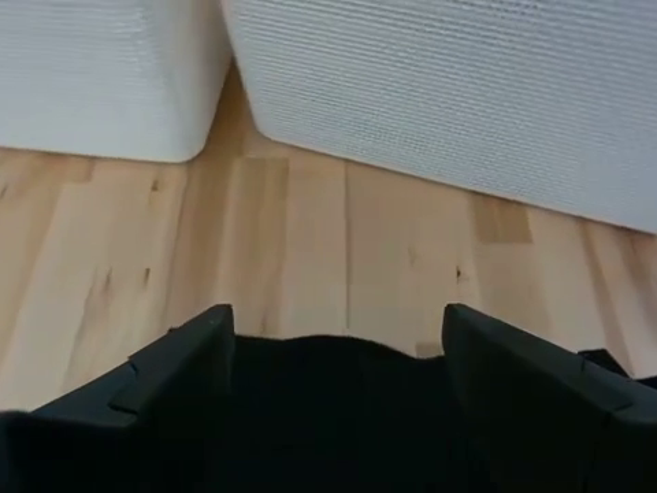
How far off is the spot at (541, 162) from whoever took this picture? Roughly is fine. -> About 12 inches.
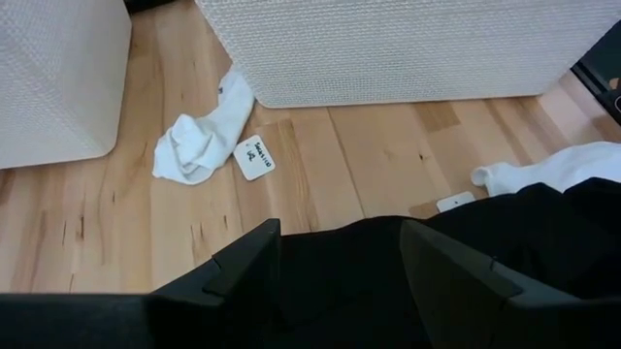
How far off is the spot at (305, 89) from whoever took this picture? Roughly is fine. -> About 14 inches.
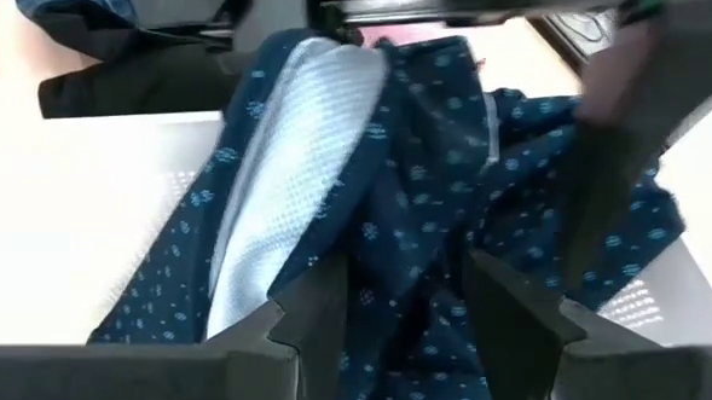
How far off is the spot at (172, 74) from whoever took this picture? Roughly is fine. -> About 12 inches.
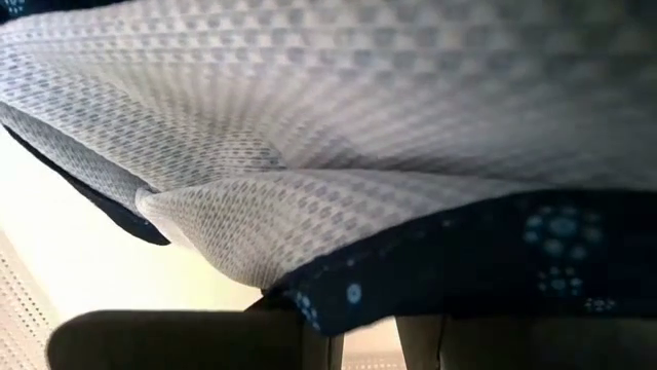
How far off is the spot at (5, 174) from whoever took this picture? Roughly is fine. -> About 6 inches.
